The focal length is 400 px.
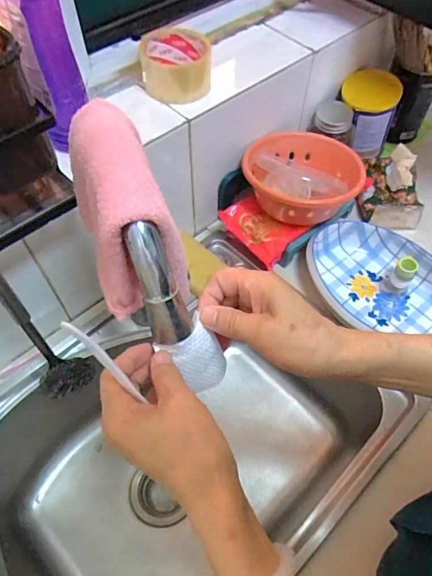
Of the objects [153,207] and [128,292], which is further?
[128,292]

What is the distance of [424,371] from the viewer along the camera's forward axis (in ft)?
0.964

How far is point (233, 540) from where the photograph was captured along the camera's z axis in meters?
0.221

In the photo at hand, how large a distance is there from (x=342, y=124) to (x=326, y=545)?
64.0 cm

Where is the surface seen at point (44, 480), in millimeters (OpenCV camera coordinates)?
(-283, 319, 644)

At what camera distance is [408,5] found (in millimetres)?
610

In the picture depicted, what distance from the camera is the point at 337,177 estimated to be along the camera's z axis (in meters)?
0.675

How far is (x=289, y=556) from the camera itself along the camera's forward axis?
0.793ft

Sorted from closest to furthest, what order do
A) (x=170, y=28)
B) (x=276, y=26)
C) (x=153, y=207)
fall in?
(x=153, y=207) < (x=170, y=28) < (x=276, y=26)

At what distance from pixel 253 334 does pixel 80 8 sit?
46.7 cm

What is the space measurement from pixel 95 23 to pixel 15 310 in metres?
0.376

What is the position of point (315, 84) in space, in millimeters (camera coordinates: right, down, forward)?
(171, -342, 725)

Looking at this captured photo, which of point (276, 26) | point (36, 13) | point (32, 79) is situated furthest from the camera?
point (276, 26)

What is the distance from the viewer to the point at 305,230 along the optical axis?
24.98 inches

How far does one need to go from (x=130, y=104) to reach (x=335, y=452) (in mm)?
586

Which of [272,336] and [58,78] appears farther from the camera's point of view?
[58,78]

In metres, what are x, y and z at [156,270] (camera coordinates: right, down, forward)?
(-0.040, -0.011, 0.281)

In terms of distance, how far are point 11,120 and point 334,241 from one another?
48.3cm

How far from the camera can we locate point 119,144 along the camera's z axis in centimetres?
28.4

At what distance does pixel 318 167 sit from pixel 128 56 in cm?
32.5

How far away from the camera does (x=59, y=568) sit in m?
0.563

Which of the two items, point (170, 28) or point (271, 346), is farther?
point (170, 28)

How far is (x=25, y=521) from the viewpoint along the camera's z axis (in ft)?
1.936
